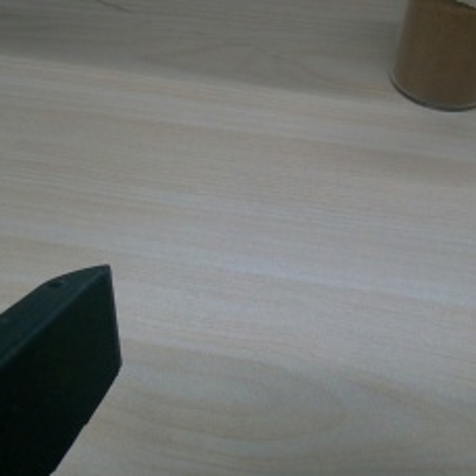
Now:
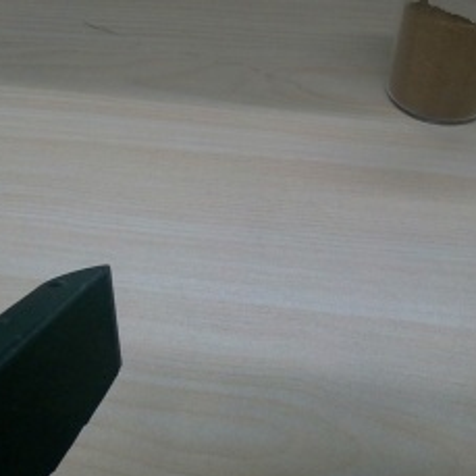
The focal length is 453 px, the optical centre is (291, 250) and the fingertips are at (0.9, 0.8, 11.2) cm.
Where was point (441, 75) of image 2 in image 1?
[443, 62]
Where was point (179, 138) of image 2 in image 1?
[184, 113]
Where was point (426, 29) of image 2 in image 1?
[430, 15]
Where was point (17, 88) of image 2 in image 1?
[28, 59]
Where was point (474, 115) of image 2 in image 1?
[475, 102]
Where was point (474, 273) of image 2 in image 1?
[466, 253]
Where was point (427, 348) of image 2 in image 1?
[415, 321]
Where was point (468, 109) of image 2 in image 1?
[470, 96]
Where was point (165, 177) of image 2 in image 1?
[168, 150]
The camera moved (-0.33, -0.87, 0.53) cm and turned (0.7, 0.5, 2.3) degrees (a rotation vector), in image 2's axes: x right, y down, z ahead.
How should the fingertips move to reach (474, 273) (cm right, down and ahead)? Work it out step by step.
In image 1: (466, 253)
Lens distortion: small
Without the rotation = (466, 253) rotated by (-0.7, -0.5, -2.3) degrees = (462, 252)
Parallax in y = 252 - 273 = -21 px
Pixels from centre = 252 - 250 = 2 px
Depth = (focal length * move down - pixels from centre * move ahead) / parallax = (453 * (-0.87) - 2 * 0.53) / (-21) = (-394.11 - 1.06) / (-21) = -395.17 / (-21) = 18.8 cm
Right of the camera = (x - centre x) * depth / focal length = (474 - 291) * 18.8 / 453 = 7.6 cm
Down from the camera = (y - centre y) * depth / focal length = (273 - 250) * 18.8 / 453 = 1.0 cm
From the fingertips = (right, down, depth) - fingertips = (7.6, 1.0, 18.8) - (0.9, 0.8, 11.2) = (6.7, 0.2, 7.6) cm
Would closing now pinch that exact spot? no
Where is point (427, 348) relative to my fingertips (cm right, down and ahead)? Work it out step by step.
In image 1: (415, 321)
Lens distortion: small
Without the rotation = (415, 321) rotated by (-0.7, -0.5, -2.3) degrees = (414, 322)
Parallax in y = 322 - 348 = -26 px
Pixels from centre = 322 - 250 = 72 px
Depth = (focal length * move down - pixels from centre * move ahead) / parallax = (453 * (-0.87) - 72 * 0.53) / (-26) = (-394.11 - 38.16) / (-26) = -432.27 / (-26) = 16.6 cm
Right of the camera = (x - centre x) * depth / focal length = (427 - 291) * 16.6 / 453 = 5.0 cm
Down from the camera = (y - centre y) * depth / focal length = (348 - 250) * 16.6 / 453 = 3.6 cm
From the fingertips = (right, down, depth) - fingertips = (5.0, 3.6, 16.6) - (0.9, 0.8, 11.2) = (4.1, 2.8, 5.4) cm
Would closing now pinch that exact spot? no
